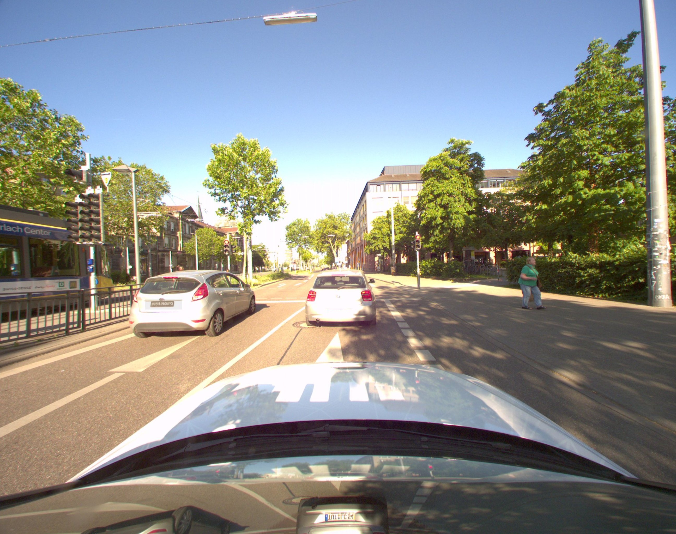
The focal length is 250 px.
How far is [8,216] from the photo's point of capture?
7.66 metres

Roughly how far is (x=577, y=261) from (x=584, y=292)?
3.96 ft

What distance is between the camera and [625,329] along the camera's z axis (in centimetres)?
511

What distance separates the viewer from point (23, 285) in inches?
306

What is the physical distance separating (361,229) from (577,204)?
60.3m

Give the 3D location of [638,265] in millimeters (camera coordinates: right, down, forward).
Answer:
(9247, 2, 7921)

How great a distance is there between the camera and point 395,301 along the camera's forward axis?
10.3 m

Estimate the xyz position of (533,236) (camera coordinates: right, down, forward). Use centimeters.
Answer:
(1839, -280, 2440)

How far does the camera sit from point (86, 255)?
10.7 metres

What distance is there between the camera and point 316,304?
5879 mm

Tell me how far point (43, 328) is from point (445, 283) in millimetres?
18284

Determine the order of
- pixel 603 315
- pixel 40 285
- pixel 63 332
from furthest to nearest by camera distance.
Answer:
1. pixel 40 285
2. pixel 603 315
3. pixel 63 332

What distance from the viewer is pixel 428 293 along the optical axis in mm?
13106

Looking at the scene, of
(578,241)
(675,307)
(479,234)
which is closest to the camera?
(675,307)

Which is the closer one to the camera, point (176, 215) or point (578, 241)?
point (578, 241)

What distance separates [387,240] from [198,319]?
3289cm

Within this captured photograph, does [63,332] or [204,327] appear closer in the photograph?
[204,327]

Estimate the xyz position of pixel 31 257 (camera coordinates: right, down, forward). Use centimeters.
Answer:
(-1142, -29, 929)

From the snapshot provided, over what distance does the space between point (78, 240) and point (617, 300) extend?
17.7 meters

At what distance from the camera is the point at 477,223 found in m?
20.8

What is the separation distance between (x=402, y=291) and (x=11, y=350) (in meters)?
13.4

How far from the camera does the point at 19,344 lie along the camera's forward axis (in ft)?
15.2

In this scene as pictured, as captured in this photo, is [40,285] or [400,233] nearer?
[40,285]
